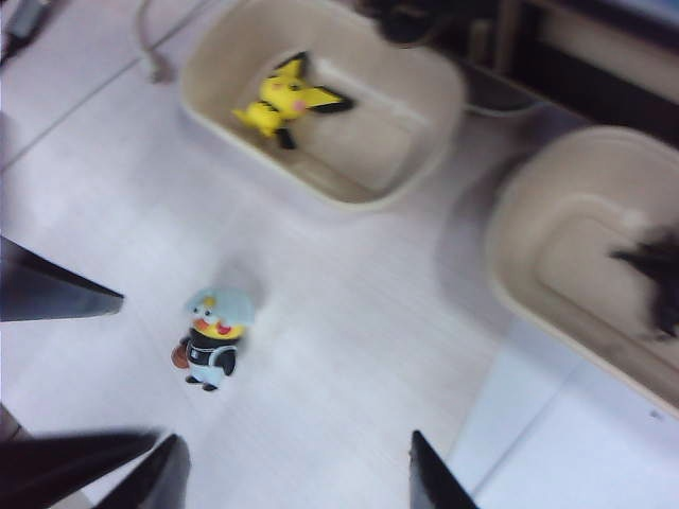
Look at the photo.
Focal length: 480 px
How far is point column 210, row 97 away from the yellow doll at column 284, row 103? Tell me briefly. I'd say 5.2 centimetres.
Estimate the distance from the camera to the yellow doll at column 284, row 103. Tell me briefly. That's 34.7 centimetres.
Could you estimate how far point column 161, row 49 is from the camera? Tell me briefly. Around 40.2 centimetres.
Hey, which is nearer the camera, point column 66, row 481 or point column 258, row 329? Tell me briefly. I'd say point column 66, row 481.
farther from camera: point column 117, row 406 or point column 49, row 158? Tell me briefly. Point column 49, row 158 is further away.
